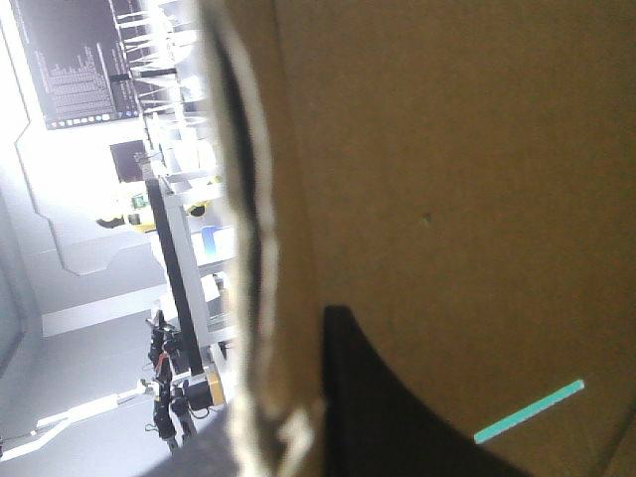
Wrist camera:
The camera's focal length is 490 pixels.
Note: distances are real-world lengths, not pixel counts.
Tell me how far it is between point (355, 402) and point (64, 158). Tell me briefly.
Around 15.1 feet, point to point.
Compute the depth of point (72, 285) in camera coordinates. Tell me briefly.
About 14.8 feet.
Any idea how far point (159, 77) is from point (105, 305)? Tell me briefly.
Straight line: 9.1 feet.
Would you say point (64, 158) sits under 10 feet away from the camera?
no
In the actual world, point (202, 400) is how far from point (72, 285)? Tell me briefly.
roughly 9.4 feet
Is point (159, 77) more remote from the camera than point (202, 400)?
yes
